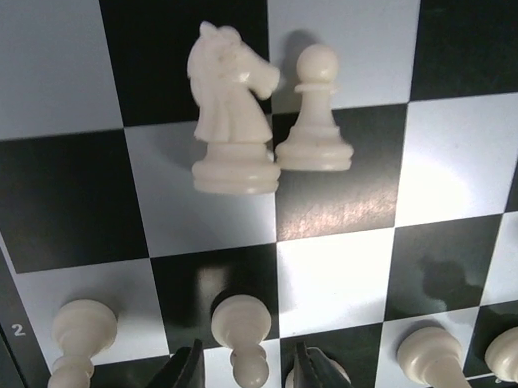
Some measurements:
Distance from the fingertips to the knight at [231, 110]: 6cm.
